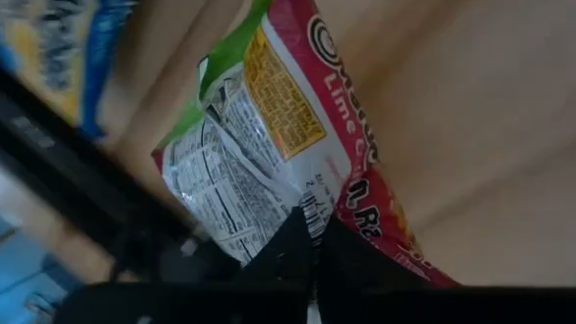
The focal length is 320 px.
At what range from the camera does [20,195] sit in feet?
0.848

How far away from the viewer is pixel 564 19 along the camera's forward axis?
0.107 m

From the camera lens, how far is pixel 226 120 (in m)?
0.105

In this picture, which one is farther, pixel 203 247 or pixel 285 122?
pixel 203 247

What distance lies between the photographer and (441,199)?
0.149m

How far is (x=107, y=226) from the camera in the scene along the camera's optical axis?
20.7 centimetres

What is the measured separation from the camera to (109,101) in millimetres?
184

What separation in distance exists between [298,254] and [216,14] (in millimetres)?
118

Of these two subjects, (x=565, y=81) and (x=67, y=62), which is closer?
(x=565, y=81)

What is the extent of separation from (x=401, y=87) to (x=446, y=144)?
32 mm

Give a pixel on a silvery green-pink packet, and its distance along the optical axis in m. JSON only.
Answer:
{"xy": [292, 146], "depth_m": 0.092}

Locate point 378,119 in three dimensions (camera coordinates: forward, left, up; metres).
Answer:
(0.141, -0.040, 0.019)

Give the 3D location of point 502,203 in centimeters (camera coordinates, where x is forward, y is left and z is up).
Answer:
(14.1, -9.5, -1.8)

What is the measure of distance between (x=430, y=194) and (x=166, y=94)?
14.3 cm

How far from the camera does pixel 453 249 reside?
0.521ft

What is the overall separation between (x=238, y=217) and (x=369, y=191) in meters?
0.047

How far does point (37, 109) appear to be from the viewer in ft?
0.662

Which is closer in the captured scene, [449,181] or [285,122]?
[285,122]

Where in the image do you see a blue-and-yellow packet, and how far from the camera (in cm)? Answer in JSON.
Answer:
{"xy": [66, 38], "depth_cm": 14.0}
